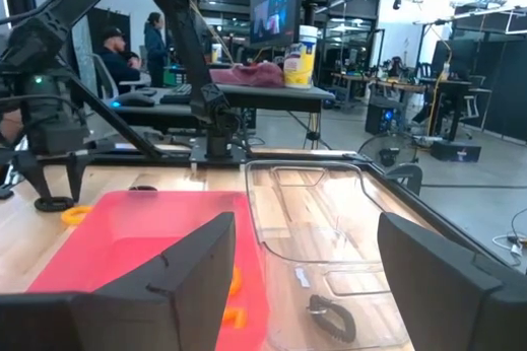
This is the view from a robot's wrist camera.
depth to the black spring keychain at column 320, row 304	36.0 cm
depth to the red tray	44.4 cm
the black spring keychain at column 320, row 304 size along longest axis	5.7 cm
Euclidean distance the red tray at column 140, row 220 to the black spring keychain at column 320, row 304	26.0 cm
